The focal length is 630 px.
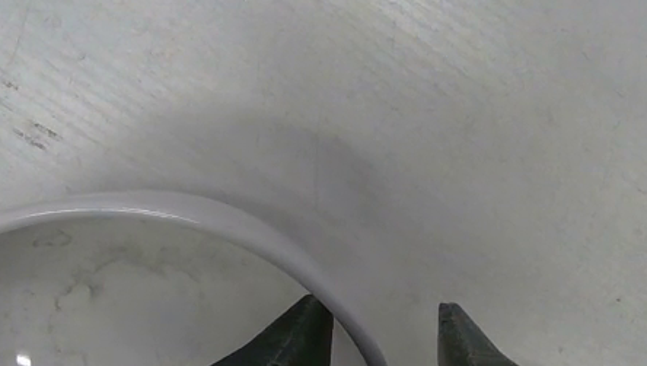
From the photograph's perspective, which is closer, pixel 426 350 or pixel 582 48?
pixel 582 48

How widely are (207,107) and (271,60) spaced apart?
0.065 ft

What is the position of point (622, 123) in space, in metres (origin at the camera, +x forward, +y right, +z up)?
(0.165, 0.082, 0.017)

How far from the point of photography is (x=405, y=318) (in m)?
0.18

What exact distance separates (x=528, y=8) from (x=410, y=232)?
66 millimetres

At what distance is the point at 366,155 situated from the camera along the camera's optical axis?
16.7 centimetres

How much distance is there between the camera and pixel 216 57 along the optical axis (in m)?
0.16

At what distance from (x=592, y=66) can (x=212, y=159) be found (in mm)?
102

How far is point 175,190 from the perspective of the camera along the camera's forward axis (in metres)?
0.17

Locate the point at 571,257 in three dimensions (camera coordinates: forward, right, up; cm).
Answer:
(17.5, 7.2, -2.1)

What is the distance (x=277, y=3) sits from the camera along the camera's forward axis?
158 millimetres

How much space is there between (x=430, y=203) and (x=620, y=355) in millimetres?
80

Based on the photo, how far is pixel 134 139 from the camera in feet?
0.54

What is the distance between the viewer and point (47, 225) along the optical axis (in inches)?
6.49

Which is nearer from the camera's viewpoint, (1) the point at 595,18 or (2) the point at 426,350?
(1) the point at 595,18

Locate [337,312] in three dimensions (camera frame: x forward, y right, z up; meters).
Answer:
(0.140, 0.003, -0.029)

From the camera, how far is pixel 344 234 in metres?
0.17

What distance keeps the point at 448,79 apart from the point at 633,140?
55 millimetres

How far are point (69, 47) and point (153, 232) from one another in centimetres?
4.8

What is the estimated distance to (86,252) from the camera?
6.72 inches
